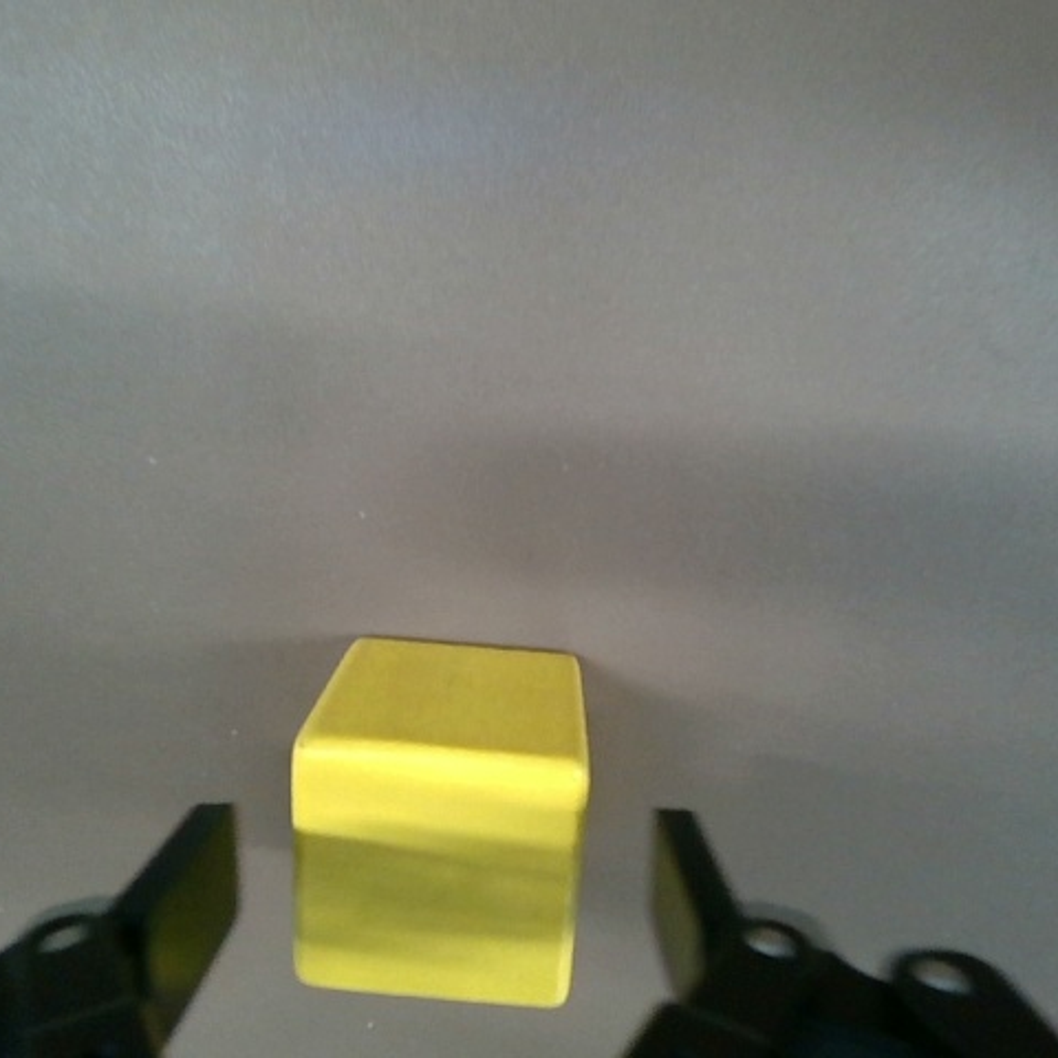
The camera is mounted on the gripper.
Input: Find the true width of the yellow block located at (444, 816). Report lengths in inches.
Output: 2.0 inches
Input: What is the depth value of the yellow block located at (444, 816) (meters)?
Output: 0.145 meters
